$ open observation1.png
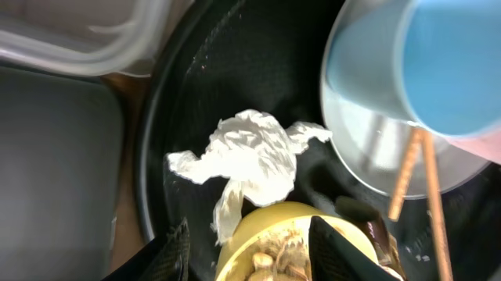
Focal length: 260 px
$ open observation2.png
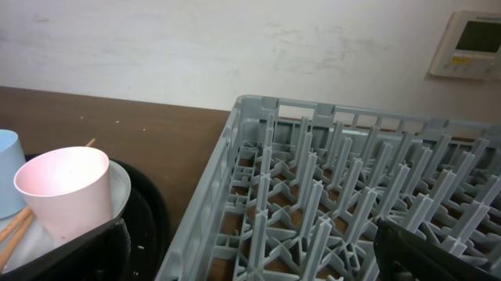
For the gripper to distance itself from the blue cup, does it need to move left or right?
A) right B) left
A)
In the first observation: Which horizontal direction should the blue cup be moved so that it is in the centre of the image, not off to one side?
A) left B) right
A)
